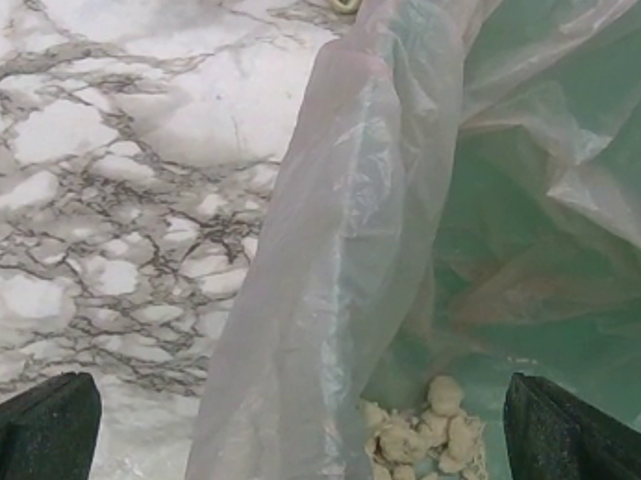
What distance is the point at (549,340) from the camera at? approx. 36.5cm
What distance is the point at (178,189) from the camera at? approx. 42.7cm
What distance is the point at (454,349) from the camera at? approx. 36.5cm
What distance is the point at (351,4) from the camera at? approx. 49.3cm
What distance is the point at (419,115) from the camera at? approx. 16.6cm
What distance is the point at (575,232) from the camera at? approx. 27.3cm
